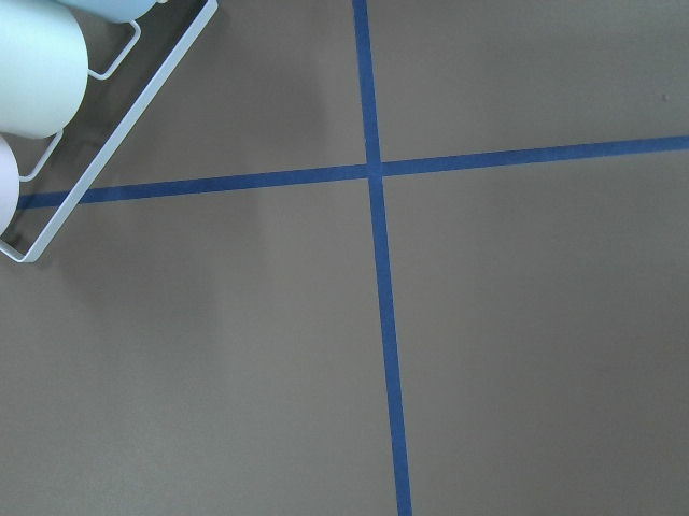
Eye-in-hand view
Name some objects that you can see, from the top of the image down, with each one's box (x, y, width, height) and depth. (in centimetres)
white cup: [0, 0, 88, 139]; 23.9 cm
white cup: [0, 135, 19, 99]; 25.6 cm

